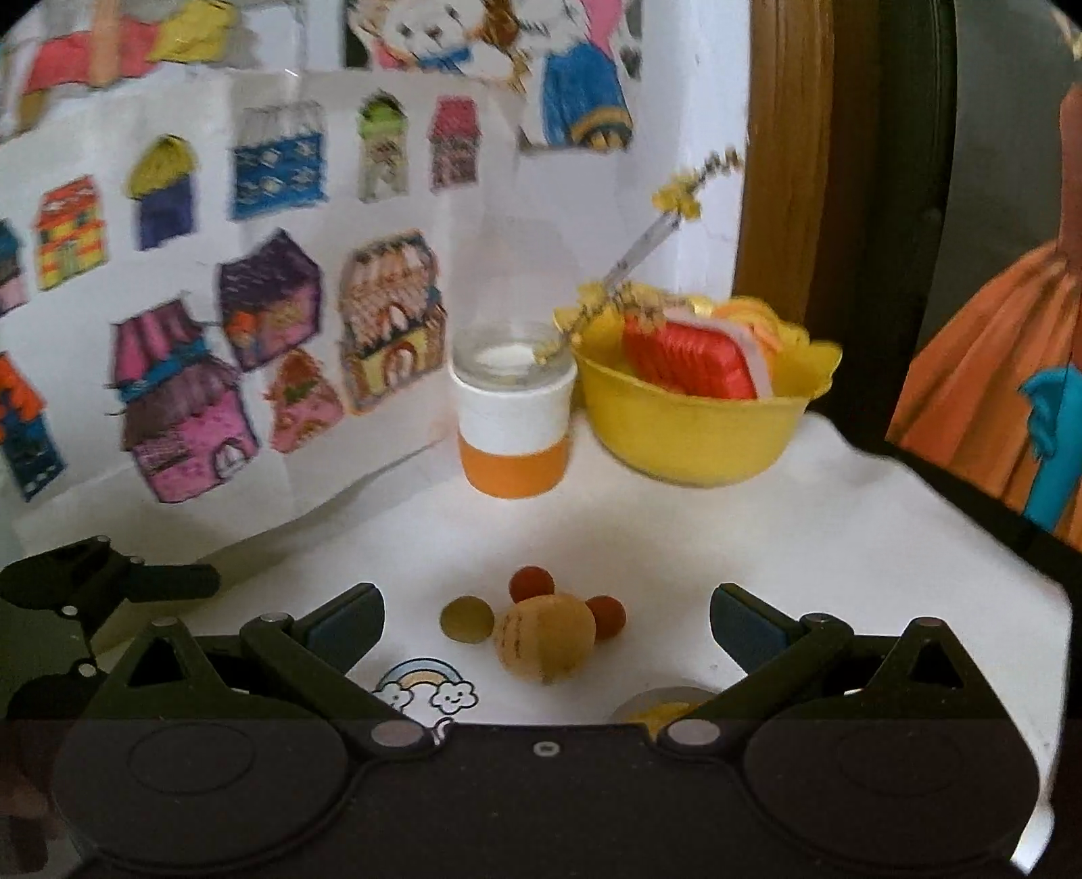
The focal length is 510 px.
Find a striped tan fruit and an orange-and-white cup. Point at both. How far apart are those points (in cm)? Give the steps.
Striped tan fruit: pixel (546, 636), depth ≈ 22.2 cm
Orange-and-white cup: pixel (512, 401), depth ≈ 30.6 cm
Difference across the image ≈ 11.9 cm
Depth difference = 30.6 − 22.2 = 8.4 cm
Total distance = √(difference across the image² + depth difference²) = √(11.9² + 8.4²) = 14.6 cm
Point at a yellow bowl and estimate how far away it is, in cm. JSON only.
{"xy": [689, 441], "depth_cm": 32.2}
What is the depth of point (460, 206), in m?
0.292
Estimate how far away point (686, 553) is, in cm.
32.2
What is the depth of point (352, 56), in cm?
19.2
